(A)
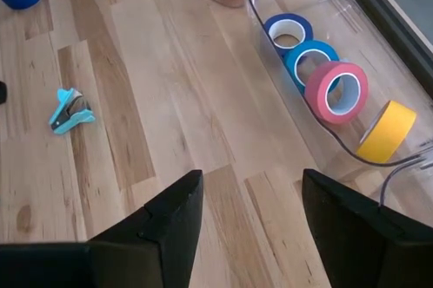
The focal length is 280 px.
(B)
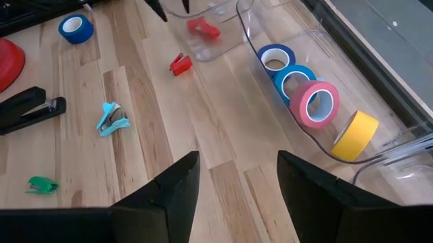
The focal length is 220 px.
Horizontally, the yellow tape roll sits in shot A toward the right.
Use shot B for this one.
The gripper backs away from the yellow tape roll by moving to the left.
